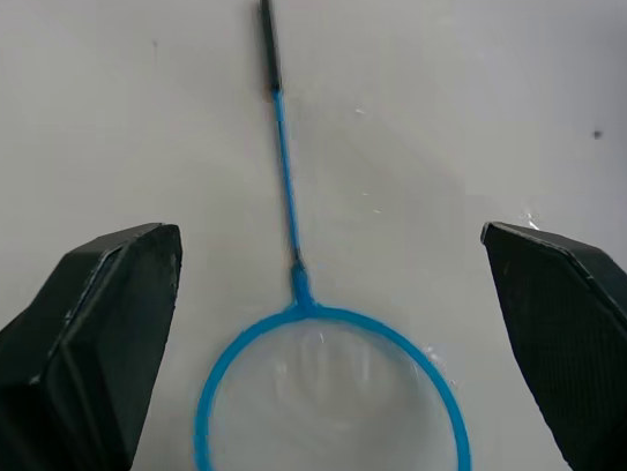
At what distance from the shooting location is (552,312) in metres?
0.073

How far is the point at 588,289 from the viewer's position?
0.216 ft

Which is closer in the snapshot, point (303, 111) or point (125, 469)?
point (125, 469)

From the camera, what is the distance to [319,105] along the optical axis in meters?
0.158

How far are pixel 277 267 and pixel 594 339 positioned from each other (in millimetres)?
86

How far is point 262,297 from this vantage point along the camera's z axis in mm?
129

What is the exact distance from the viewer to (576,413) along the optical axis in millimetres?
67

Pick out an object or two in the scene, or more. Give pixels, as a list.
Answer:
- net (330, 411)

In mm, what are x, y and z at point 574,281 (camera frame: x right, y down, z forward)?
(40, 7, 68)

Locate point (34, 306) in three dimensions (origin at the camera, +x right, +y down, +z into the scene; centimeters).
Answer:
(-3.9, 1.0, 6.2)

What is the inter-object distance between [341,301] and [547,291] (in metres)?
0.065

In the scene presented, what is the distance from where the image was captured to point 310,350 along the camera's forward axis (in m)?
0.126

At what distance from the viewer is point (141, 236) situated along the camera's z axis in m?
0.080

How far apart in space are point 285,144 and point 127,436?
4.14 inches

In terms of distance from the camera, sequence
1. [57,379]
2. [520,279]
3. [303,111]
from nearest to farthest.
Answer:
[57,379], [520,279], [303,111]

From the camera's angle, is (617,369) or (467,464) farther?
(467,464)

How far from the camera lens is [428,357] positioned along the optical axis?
12.4 centimetres

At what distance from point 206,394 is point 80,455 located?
0.058 metres
